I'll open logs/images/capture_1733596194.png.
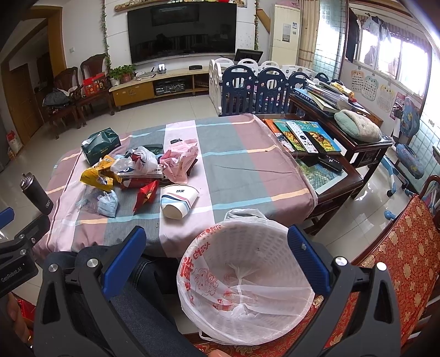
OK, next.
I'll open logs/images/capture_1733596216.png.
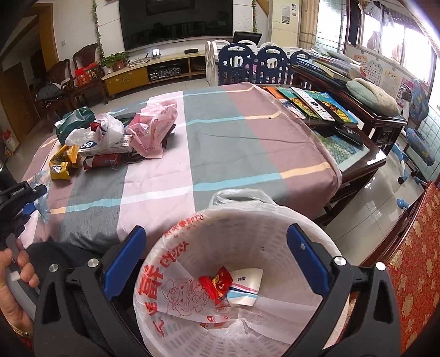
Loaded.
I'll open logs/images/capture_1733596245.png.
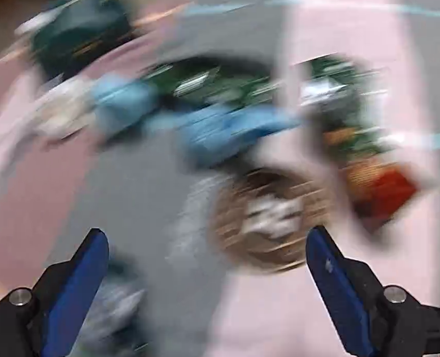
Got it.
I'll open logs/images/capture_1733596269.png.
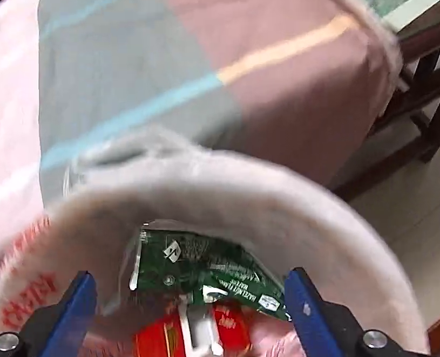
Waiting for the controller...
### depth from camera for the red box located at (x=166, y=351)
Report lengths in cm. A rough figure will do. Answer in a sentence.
The distance from the camera to the red box located at (x=166, y=351) is 23 centimeters.

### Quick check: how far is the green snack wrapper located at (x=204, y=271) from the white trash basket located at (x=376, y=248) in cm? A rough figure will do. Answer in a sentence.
The green snack wrapper located at (x=204, y=271) and the white trash basket located at (x=376, y=248) sit about 12 centimeters from each other.

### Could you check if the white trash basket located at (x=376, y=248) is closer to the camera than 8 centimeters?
no

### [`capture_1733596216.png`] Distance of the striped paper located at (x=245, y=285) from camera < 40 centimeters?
yes

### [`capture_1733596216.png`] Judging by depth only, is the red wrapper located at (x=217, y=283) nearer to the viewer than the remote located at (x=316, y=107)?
yes

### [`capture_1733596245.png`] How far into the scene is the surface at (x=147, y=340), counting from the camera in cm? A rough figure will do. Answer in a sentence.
The distance between the camera and the surface at (x=147, y=340) comes out to 19 centimeters.

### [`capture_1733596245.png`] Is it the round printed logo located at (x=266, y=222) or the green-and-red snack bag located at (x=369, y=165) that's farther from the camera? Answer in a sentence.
Of the two, the round printed logo located at (x=266, y=222) and the green-and-red snack bag located at (x=369, y=165), the farther is the round printed logo.

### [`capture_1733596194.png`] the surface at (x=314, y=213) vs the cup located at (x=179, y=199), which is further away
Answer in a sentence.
As for the surface at (x=314, y=213) and the cup located at (x=179, y=199), the farther away is the surface at (x=314, y=213).

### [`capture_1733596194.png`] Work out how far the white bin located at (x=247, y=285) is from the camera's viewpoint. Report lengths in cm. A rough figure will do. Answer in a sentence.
Relative to the camera, the white bin located at (x=247, y=285) sits at a depth of 42 centimeters.

